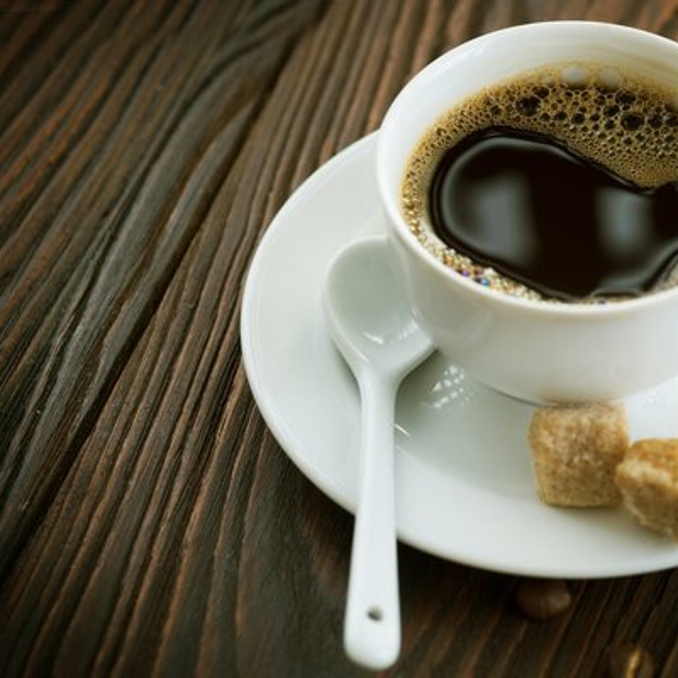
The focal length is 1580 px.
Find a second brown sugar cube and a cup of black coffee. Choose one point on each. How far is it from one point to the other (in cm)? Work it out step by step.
Second brown sugar cube: pixel (578, 453), depth ~ 34.4 cm
Cup of black coffee: pixel (587, 205), depth ~ 37.7 cm
Difference in the image plane ~ 5.7 cm
Depth difference = 37.7 - 34.4 = 3.3 cm
Distance = sqrt(difference in the image plane**2 + depth difference**2) = sqrt(5.7**2 + 3.3**2) = 6.6 cm
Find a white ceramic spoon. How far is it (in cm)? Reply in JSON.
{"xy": [378, 378], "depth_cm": 36.6}
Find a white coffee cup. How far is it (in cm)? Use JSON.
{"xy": [627, 324], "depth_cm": 33.1}
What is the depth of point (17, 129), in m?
0.473
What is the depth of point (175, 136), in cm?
46.7
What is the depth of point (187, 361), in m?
0.406
